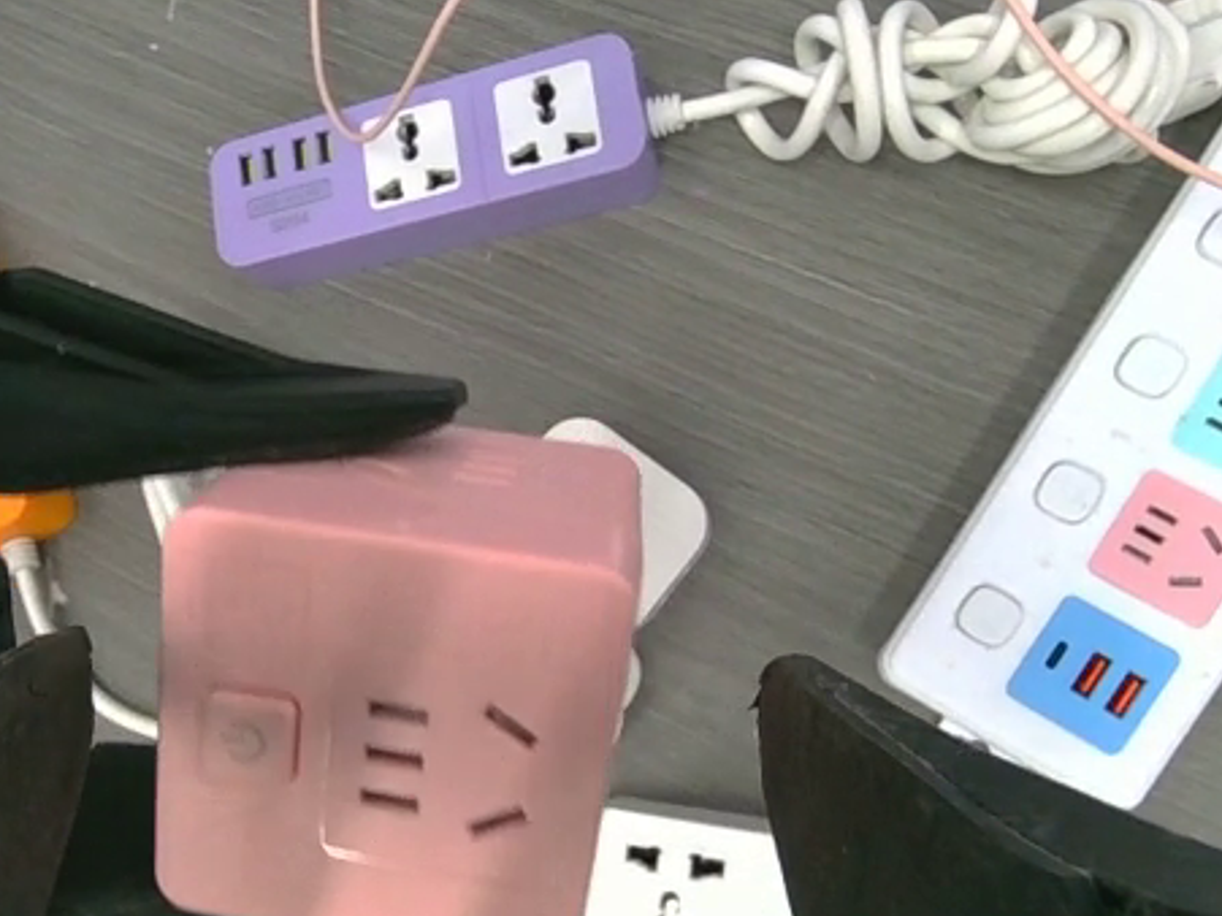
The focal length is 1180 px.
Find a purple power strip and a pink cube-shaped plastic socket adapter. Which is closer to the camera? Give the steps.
Purple power strip: at (518, 153), depth ≈ 39.6 cm
Pink cube-shaped plastic socket adapter: at (399, 586), depth ≈ 14.2 cm
Comparison: 14.2 < 39.6
Closer: pink cube-shaped plastic socket adapter
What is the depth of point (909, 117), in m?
0.346
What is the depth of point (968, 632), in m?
0.338
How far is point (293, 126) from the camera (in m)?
0.423
